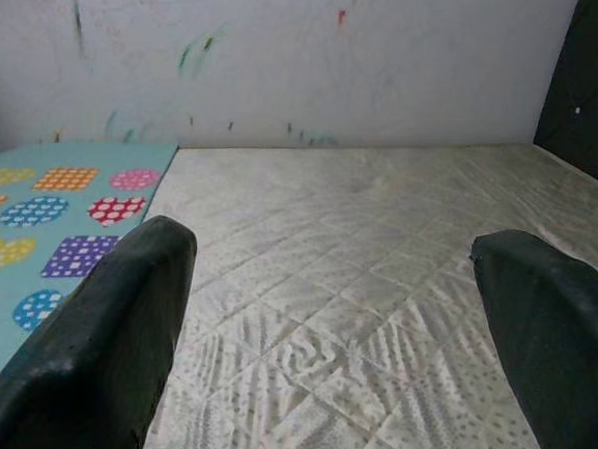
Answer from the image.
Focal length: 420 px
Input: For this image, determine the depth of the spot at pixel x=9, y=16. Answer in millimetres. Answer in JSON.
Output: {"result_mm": 1084}
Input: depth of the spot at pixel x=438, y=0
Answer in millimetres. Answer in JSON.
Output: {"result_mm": 1176}
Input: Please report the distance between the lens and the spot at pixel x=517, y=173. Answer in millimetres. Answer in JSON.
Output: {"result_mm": 1188}
